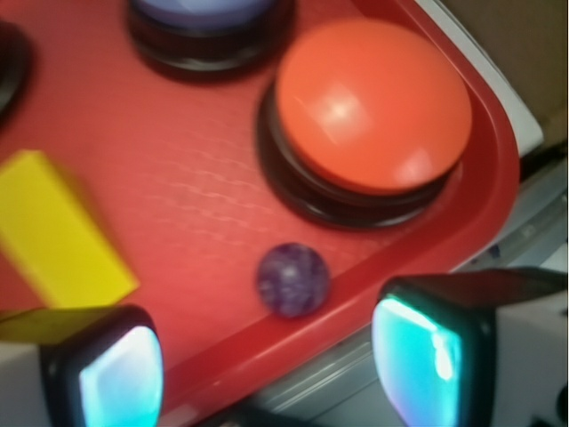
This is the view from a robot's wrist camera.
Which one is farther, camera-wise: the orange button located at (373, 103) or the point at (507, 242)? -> the point at (507, 242)
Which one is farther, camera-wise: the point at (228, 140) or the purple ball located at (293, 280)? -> the point at (228, 140)
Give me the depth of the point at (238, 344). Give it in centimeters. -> 10.6 centimeters
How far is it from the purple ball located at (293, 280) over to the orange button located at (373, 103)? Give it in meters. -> 0.066 meters
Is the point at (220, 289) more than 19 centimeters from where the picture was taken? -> no
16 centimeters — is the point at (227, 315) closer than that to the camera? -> yes
